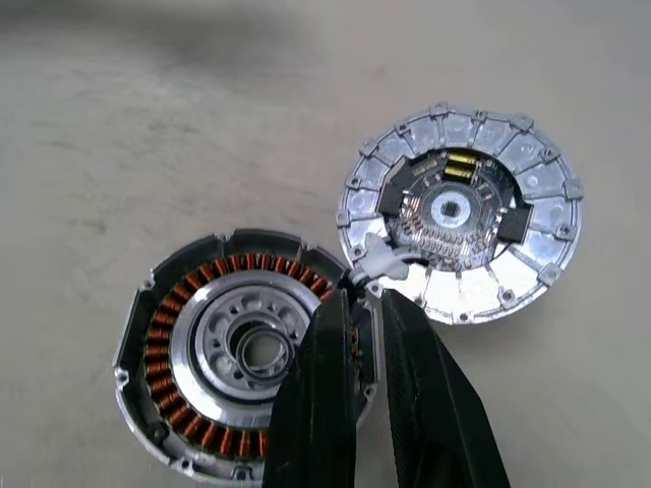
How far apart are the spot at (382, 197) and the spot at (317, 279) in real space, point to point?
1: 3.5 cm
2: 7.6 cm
1: 3.5 cm
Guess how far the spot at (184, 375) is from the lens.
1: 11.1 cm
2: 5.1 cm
1: 11.1 cm
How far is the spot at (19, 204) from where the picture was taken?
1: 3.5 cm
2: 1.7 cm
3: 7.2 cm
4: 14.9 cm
4: 14.9 cm
